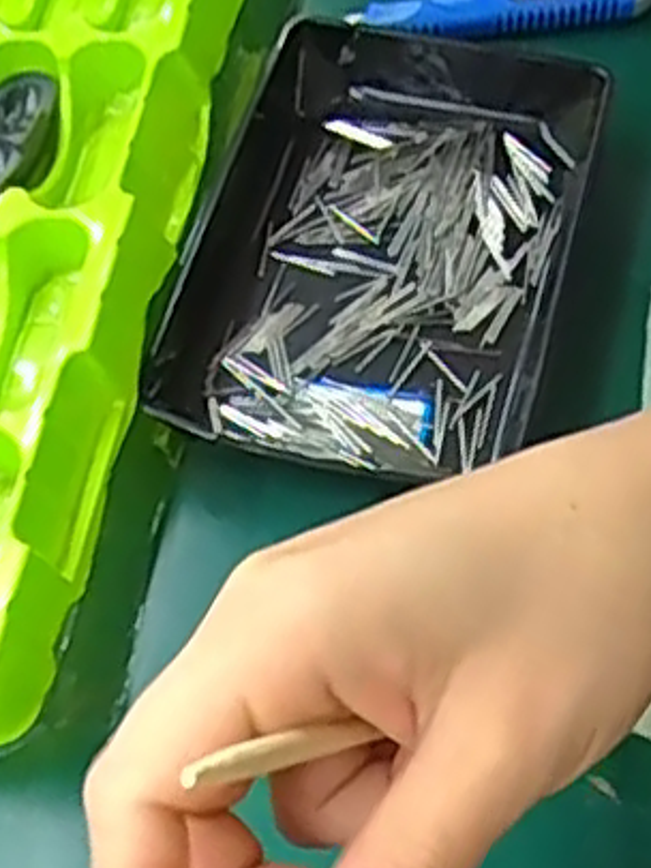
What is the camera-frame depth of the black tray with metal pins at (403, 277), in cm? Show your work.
Edges: (424, 35), (320, 465)
Real span parallel to the image plane: about 15.4 cm
Span in pixels = sqrt((424 - 320)^2 + (465 - 35)^2) = 442 px
Focal length: about 1190 px
Depth = focal length * real span / span in pixels = 1190 * 15.4 / 442 = 41.5 cm
